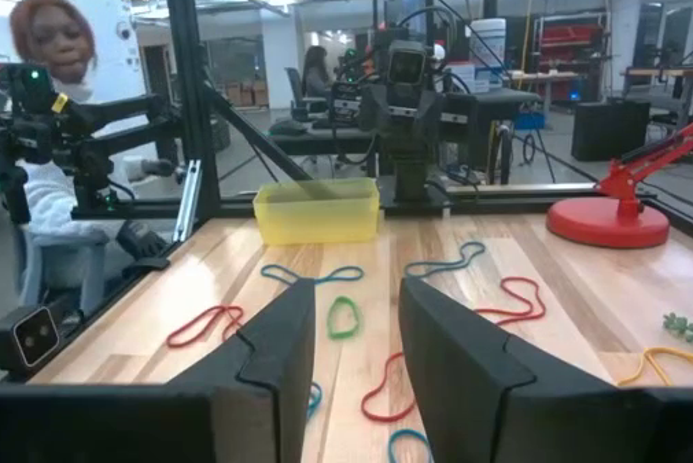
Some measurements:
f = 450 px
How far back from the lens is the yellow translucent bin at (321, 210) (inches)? around 25.4 inches
